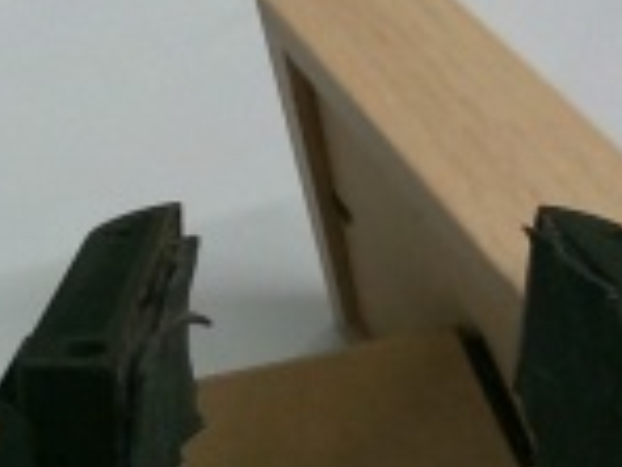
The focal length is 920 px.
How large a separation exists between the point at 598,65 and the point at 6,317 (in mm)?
284

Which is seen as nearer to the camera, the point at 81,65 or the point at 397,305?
the point at 397,305

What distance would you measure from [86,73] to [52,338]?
10.53 inches

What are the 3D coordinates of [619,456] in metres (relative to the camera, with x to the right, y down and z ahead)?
(0.027, 0.019, 0.080)

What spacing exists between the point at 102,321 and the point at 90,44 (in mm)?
283

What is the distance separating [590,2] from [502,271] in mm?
378

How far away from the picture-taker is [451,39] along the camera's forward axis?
6.09 inches

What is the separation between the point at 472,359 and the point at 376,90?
52mm

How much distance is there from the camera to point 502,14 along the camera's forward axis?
1.397 feet

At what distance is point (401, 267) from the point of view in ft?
0.639

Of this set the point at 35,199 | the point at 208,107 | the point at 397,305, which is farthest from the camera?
the point at 208,107

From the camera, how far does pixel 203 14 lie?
37.4 cm

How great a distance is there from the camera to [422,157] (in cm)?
14.0

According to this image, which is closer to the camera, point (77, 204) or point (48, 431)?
point (48, 431)

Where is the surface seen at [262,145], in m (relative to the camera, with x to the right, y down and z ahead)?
(-0.017, -0.030, 0.318)

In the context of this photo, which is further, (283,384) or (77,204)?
(77,204)

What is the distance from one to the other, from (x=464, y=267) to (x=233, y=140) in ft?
0.626

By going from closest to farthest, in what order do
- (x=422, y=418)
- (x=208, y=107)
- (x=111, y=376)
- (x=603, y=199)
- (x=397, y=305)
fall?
(x=111, y=376)
(x=603, y=199)
(x=422, y=418)
(x=397, y=305)
(x=208, y=107)

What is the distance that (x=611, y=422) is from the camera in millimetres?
82

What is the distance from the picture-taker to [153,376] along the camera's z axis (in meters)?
0.081

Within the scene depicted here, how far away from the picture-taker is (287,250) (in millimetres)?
282

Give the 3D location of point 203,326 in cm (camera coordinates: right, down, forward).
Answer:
(-3.0, 2.6, 25.3)

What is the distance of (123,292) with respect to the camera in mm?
83
